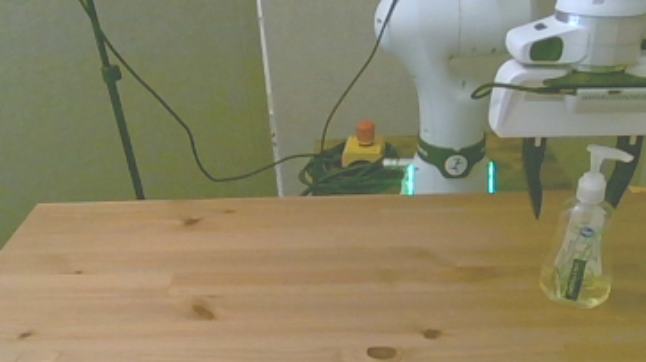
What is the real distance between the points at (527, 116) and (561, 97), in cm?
3.8
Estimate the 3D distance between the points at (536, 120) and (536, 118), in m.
0.002
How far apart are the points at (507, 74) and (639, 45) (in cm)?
12.4
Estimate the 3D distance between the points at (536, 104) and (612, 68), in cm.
7.8
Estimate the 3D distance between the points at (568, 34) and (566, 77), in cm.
4.6
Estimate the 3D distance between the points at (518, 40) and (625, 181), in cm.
19.8
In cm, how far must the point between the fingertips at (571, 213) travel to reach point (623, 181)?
6.4
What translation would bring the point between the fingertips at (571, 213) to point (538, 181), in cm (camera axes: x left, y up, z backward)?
4.6, 3.3, 3.0
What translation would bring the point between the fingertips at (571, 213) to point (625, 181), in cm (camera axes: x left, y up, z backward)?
-4.8, 3.3, 3.1
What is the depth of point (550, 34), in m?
0.670
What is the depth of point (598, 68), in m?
0.680
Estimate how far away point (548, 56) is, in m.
0.673
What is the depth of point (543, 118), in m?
0.717
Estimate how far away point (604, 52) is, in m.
0.661
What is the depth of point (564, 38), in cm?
66.3
